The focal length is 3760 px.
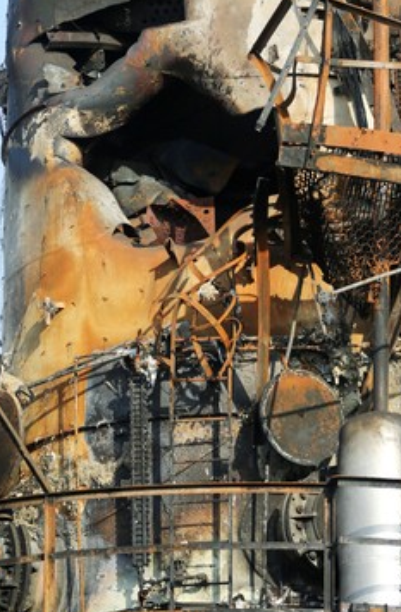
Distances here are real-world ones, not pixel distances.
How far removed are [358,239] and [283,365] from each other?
3.96ft

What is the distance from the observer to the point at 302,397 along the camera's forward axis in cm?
2832

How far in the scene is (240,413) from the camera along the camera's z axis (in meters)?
29.2

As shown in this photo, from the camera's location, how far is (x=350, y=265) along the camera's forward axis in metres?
28.9

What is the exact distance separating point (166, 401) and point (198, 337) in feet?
1.89

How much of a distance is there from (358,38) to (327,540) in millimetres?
4766

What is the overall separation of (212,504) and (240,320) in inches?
61.6

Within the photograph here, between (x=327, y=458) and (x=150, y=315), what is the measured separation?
231cm

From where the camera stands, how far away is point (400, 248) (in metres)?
28.9

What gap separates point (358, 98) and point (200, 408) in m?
2.83

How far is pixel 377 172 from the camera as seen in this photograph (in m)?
28.1

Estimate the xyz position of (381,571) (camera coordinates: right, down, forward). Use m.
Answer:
(1.31, 1.92, 27.21)

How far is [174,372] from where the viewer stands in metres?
29.3

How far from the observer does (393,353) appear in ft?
97.2

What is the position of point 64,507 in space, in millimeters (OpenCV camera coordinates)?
(-1066, 1585, 29562)

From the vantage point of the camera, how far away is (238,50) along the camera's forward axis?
30.3m

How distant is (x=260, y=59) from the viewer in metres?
29.8

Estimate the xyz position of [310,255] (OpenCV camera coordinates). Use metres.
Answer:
(0.86, -0.40, 29.27)
